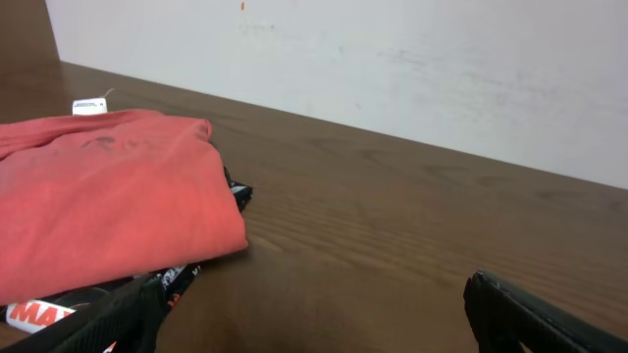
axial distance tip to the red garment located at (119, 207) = 0.13 m
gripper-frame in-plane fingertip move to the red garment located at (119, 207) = Left 0.14 m; down 0.05 m
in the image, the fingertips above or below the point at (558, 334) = Above
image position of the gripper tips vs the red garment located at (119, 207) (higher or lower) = Lower
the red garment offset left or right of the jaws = Left 0.14 m
